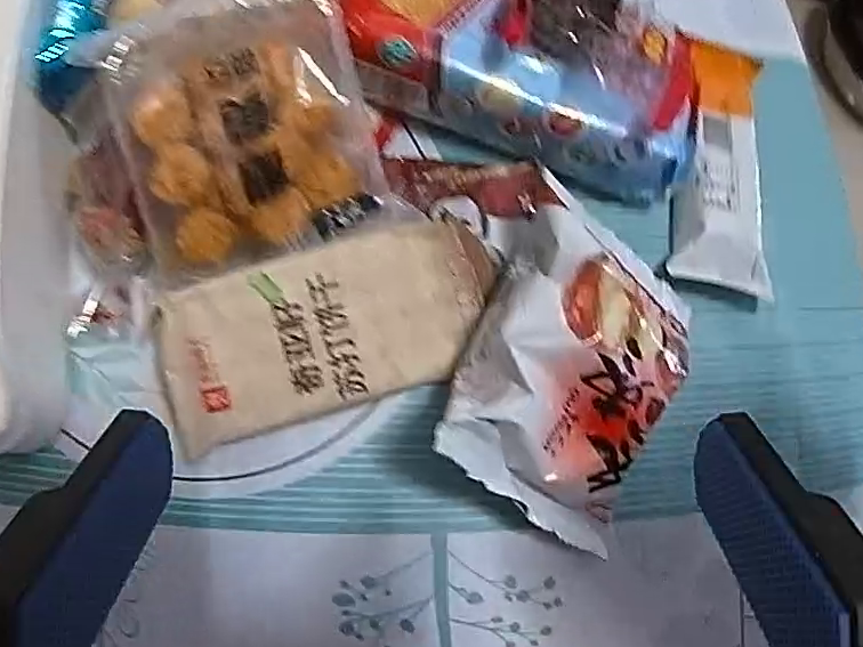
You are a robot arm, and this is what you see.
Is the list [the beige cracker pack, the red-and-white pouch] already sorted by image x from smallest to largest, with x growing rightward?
yes
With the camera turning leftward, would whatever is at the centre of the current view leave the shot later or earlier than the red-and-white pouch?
later
